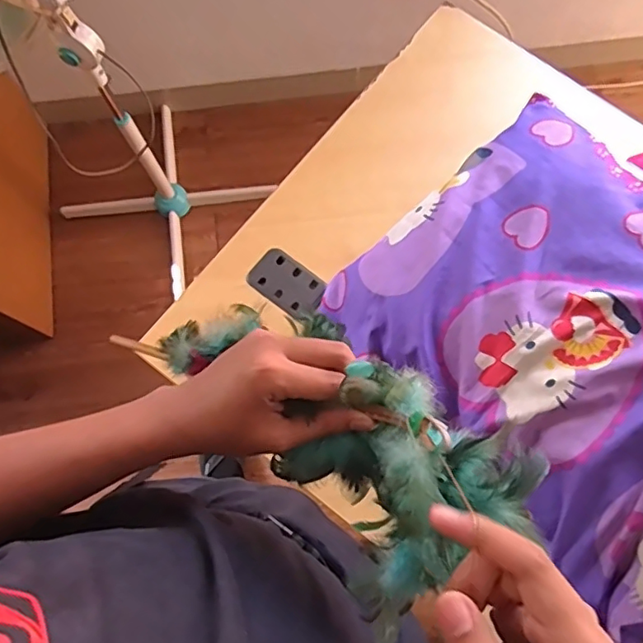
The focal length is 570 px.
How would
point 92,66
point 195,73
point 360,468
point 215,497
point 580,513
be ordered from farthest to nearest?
1. point 195,73
2. point 92,66
3. point 580,513
4. point 215,497
5. point 360,468

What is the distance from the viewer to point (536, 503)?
2.161 ft

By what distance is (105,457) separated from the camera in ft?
1.29

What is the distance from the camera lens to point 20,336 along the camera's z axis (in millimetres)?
1540

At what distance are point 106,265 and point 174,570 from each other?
57.82 inches

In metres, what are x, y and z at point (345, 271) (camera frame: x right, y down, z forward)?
(0.034, -0.067, 0.776)

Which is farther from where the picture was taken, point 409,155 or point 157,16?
point 157,16

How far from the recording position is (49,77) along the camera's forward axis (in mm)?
1618

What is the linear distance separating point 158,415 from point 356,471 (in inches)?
5.54

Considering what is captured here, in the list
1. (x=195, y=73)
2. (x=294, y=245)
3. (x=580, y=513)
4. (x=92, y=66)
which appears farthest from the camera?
(x=195, y=73)

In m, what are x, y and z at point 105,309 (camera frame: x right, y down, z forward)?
(-0.603, -0.032, 1.614)

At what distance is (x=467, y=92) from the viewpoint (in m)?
0.90

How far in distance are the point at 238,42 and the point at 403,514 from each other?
4.963 feet

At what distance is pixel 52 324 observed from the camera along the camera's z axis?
156.8cm

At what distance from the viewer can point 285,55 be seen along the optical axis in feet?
5.21

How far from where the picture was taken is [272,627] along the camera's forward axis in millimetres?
302

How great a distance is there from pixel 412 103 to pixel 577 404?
1.764 ft

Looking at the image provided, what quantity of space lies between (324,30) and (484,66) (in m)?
0.76

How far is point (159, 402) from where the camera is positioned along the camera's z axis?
15.75 inches

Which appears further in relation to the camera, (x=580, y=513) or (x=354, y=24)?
(x=354, y=24)

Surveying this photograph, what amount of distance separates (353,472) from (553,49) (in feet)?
5.59

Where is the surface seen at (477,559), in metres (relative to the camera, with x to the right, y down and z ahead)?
(0.075, 0.114, 0.266)

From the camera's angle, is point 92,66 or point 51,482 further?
point 92,66
